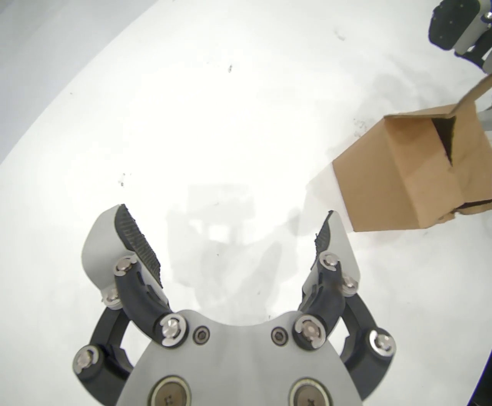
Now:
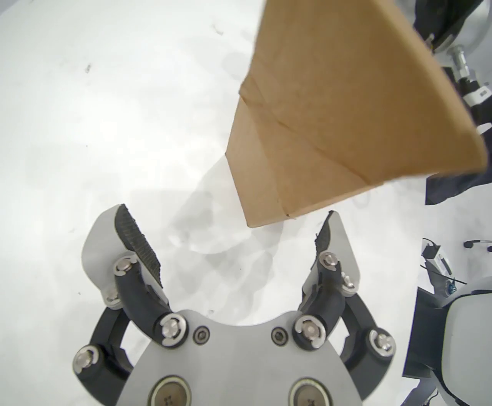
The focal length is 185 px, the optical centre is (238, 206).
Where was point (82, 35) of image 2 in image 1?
[223, 37]
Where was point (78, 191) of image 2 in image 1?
[223, 173]
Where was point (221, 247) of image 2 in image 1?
hidden
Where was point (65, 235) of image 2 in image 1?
[211, 207]
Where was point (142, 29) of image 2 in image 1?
[273, 33]
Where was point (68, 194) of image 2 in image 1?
[215, 174]
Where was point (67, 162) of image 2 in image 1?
[215, 148]
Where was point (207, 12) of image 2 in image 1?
[329, 17]
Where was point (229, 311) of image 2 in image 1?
hidden
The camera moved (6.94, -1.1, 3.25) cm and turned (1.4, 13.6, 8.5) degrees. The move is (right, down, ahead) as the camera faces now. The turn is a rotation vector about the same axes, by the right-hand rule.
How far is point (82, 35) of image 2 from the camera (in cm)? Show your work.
Same point in image 1: (223, 37)
Lens distortion: too large to triangulate
Depth ≈ 17.6 cm
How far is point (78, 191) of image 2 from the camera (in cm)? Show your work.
Same point in image 1: (223, 173)
Lens distortion: too large to triangulate
Depth ≈ 14.8 cm
